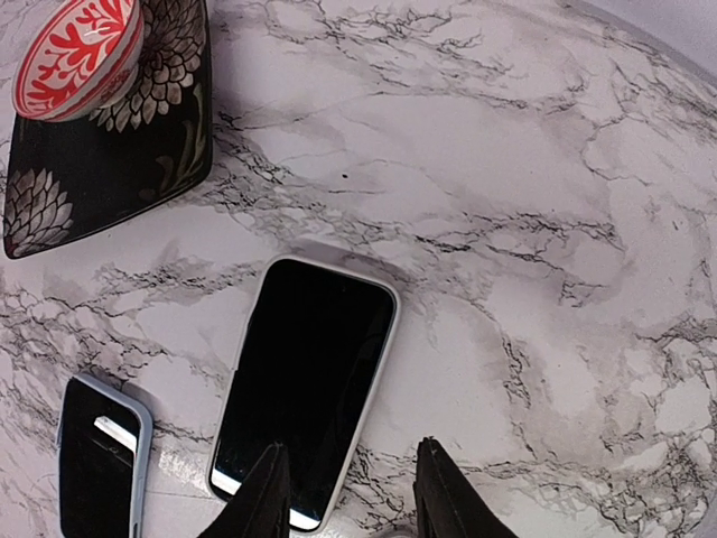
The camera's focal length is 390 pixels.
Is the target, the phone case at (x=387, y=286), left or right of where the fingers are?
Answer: right
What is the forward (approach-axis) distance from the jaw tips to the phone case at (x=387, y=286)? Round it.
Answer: 4 in
